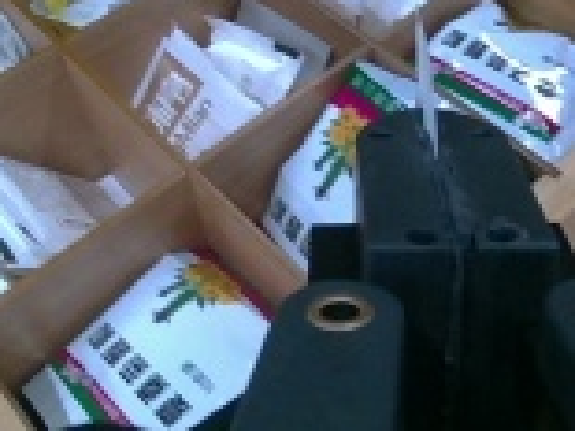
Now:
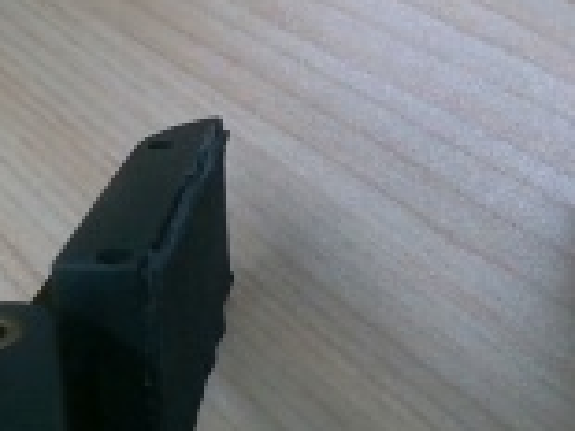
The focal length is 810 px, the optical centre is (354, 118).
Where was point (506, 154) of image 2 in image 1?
out of view
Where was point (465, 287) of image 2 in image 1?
out of view
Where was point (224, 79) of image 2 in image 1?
out of view
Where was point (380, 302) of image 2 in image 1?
out of view
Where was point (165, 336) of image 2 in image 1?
on the gripper
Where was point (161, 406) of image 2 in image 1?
on the gripper
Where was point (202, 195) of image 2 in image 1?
on the gripper
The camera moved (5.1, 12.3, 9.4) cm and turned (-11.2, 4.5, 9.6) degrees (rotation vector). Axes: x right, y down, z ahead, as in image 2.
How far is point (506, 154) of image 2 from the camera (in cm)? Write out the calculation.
In image 1: out of view, so can't triangulate
Depth ≈ 11.7 cm
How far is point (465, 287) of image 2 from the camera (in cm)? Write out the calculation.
In image 1: out of view, so can't triangulate
Depth ≈ 10.8 cm
